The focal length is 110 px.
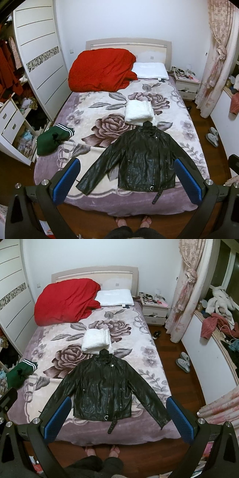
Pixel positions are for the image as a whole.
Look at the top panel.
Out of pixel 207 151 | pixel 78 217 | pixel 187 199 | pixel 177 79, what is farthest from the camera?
pixel 177 79

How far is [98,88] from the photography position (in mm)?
1313

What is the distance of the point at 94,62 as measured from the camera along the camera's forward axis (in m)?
1.35

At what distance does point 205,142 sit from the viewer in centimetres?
157.1

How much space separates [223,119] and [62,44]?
3499mm

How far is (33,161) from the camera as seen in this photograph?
140.3 centimetres

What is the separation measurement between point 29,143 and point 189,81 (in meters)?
3.40

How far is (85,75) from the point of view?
133.5 cm

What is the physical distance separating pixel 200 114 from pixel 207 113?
187mm

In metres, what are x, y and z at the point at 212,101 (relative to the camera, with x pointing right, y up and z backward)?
(1.882, 0.408, -1.709)

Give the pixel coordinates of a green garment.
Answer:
(52, 139)

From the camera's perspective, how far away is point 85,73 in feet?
4.37

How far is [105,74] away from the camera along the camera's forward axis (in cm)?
131.8

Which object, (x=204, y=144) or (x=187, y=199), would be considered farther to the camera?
(x=204, y=144)

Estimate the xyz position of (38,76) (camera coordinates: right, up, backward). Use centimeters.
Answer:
(-134.6, 72.2, -142.4)

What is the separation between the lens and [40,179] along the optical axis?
0.74 m

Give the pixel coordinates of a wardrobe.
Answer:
[39,61]

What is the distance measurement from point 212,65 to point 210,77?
0.27 metres

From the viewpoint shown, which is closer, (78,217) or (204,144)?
(78,217)

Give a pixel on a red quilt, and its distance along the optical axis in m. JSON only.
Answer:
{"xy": [102, 69], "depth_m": 1.320}

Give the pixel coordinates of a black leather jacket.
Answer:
[142,156]

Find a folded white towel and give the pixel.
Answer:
(138, 111)
